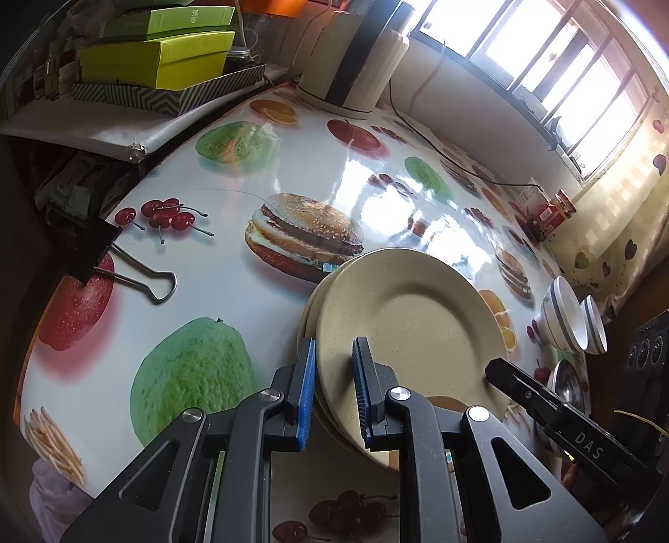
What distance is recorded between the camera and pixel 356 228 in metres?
0.224

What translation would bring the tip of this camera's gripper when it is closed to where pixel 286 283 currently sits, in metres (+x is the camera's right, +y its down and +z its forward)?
(-0.031, -0.032, 0.041)

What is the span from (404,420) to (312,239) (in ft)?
0.510

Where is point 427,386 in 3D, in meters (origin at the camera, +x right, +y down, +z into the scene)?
(0.057, 0.064, 0.138)

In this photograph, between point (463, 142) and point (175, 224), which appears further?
point (463, 142)

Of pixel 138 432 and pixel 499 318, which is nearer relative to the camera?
pixel 138 432

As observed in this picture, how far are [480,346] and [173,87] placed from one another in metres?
0.446

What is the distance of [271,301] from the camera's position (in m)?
0.162

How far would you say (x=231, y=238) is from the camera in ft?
0.566

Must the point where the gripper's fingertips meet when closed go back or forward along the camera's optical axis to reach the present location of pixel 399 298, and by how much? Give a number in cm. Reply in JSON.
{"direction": "forward", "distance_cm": 3.1}

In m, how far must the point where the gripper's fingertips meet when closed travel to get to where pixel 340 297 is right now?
0.027

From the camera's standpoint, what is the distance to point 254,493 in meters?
0.040

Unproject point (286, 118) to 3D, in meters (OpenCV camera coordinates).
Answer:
(-0.061, -0.214, 0.288)

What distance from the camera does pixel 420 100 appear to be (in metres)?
0.494

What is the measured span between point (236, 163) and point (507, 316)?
338 millimetres

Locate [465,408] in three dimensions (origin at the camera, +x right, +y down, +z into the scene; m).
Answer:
(0.083, 0.081, 0.131)

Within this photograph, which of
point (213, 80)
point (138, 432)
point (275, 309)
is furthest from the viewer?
point (213, 80)

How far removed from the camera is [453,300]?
174 millimetres

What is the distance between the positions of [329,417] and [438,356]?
0.272ft

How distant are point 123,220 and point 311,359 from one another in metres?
0.174

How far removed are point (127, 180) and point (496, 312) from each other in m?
0.678

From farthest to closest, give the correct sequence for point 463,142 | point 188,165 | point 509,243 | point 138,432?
point 463,142
point 509,243
point 188,165
point 138,432

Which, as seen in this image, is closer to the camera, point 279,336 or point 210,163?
point 279,336

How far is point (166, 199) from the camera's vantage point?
16.7 centimetres

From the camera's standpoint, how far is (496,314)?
244 mm

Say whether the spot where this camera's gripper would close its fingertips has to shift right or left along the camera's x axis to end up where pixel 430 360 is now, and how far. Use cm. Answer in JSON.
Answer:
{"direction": "right", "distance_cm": 6.2}

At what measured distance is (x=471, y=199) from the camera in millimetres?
381
